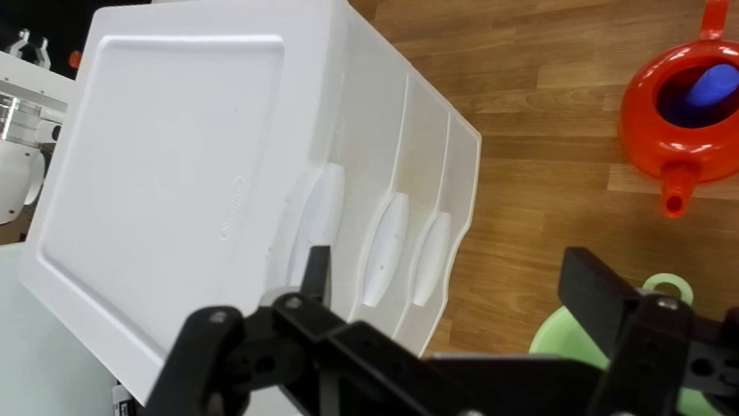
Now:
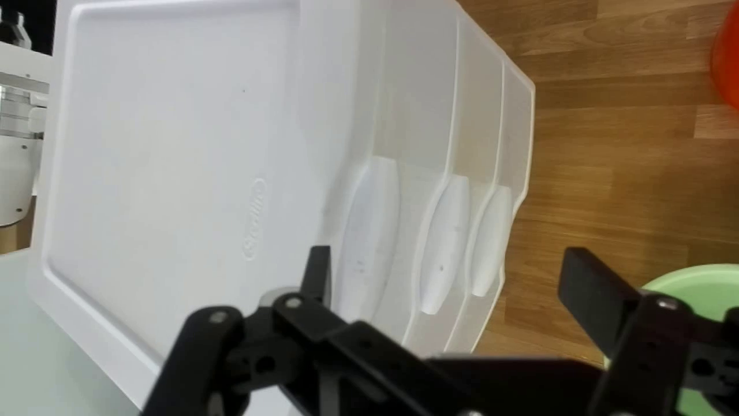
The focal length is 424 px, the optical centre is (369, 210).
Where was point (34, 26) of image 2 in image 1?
[53, 50]
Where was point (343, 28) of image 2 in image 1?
[313, 68]
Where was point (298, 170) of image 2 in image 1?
[269, 169]
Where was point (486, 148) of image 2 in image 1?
[430, 178]
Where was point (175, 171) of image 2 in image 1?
[171, 171]
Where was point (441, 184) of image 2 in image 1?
[386, 198]
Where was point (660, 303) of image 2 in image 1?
on the gripper
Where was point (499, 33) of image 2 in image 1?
[459, 94]
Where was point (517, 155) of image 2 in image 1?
[462, 191]
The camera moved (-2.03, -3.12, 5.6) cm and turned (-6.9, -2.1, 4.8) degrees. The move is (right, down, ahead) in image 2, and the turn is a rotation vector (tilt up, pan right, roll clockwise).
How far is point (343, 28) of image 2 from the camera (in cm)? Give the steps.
In image 1: (313, 68)
Lens distortion: small
Without the rotation = (313, 68) rotated by (6.9, 2.1, -4.8) degrees = (312, 14)
Parallax in x = 312 - 343 = -31 px
Pixels from centre = 312 - 369 = -57 px
Depth = (focal length * move right - pixels from centre * move ahead) / parallax = (424 * (-2.03) - (-57) * 5.6) / (-31) = (-860.72 - (-319.2)) / (-31) = -541.52 / (-31) = 17.5 cm
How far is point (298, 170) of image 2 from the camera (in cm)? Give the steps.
In image 1: (269, 169)
Lens distortion: small
Without the rotation = (269, 169) rotated by (6.9, 2.1, -4.8) degrees = (278, 125)
Parallax in y = 125 - 170 = -45 px
Pixels from centre = 125 - 210 = -85 px
Depth = (focal length * move down - pixels from centre * move ahead) / parallax = (424 * (-3.12) - (-85) * 5.6) / (-45) = (-1322.88 - (-476)) / (-45) = -846.88 / (-45) = 18.8 cm
